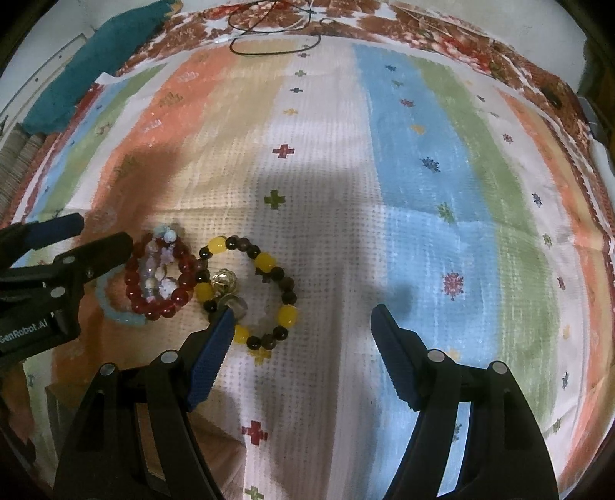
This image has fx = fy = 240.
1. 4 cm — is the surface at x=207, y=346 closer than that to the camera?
No
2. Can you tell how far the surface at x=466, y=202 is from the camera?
Approx. 17.8 cm
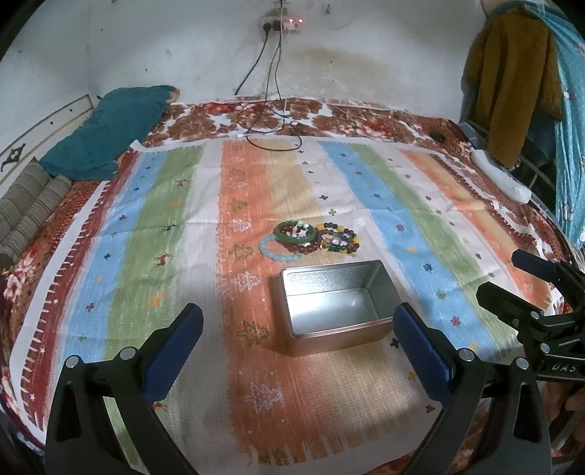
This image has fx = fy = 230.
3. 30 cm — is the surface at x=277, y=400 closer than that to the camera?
Yes
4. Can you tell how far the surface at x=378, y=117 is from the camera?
Approx. 94.8 cm
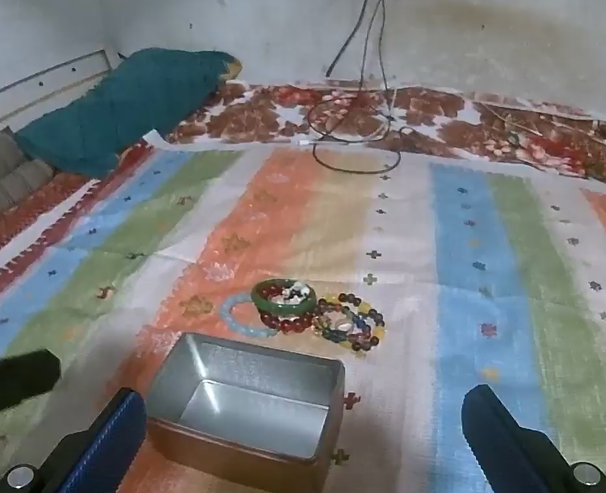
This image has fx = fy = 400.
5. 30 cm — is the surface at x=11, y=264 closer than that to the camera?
No
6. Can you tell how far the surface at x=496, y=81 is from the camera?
Approx. 94.4 cm
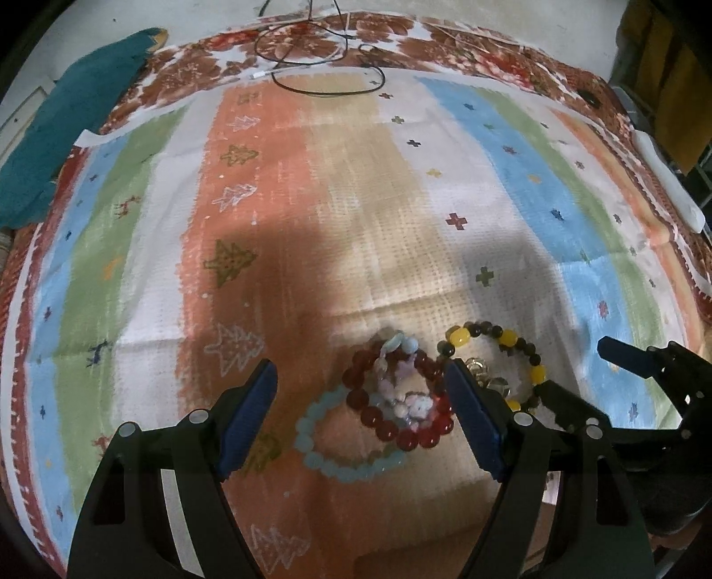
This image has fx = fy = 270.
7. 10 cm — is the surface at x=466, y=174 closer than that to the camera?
No
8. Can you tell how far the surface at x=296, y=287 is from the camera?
Approx. 18.6 cm
